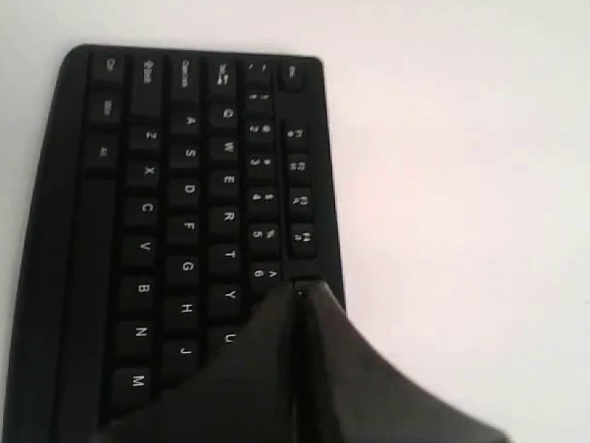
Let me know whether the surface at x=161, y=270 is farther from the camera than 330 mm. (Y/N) N
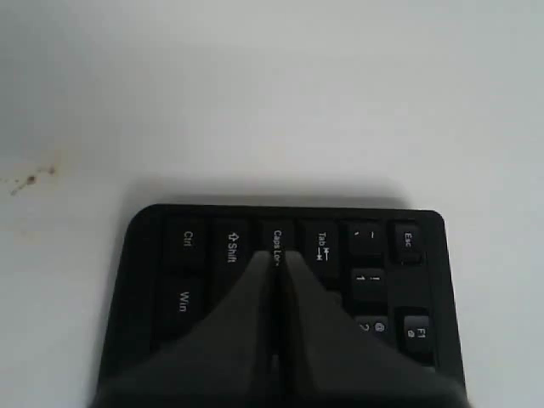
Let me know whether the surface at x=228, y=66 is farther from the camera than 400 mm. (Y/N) N
